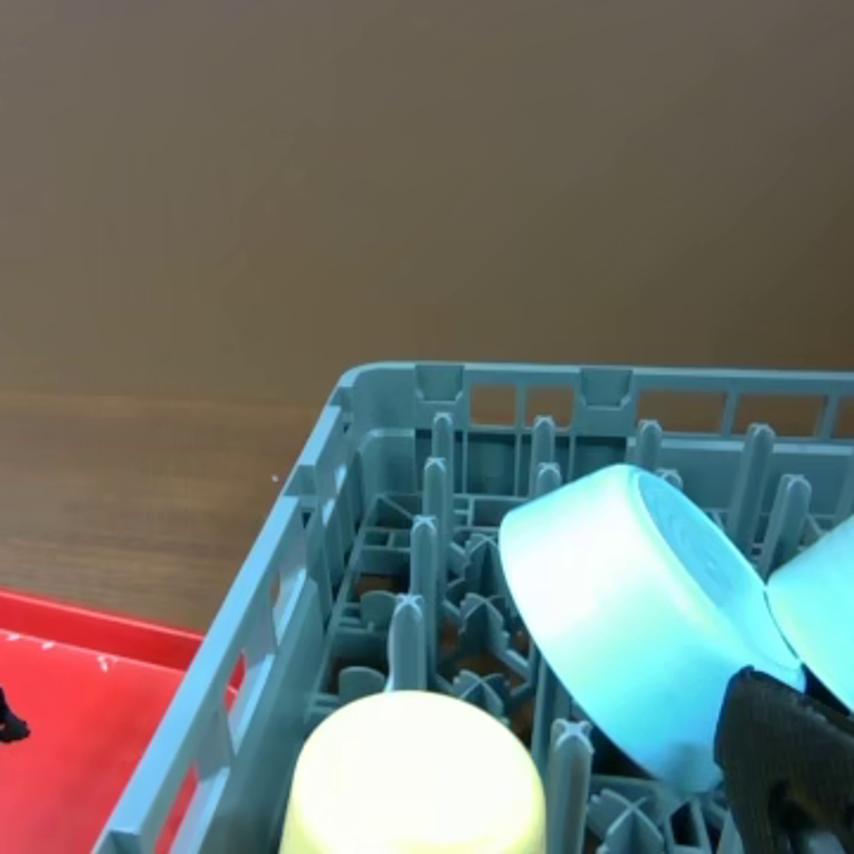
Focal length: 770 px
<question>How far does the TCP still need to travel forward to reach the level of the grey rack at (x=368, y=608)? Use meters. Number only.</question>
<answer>0.231</answer>
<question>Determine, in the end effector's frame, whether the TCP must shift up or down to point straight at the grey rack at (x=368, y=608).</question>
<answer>down</answer>
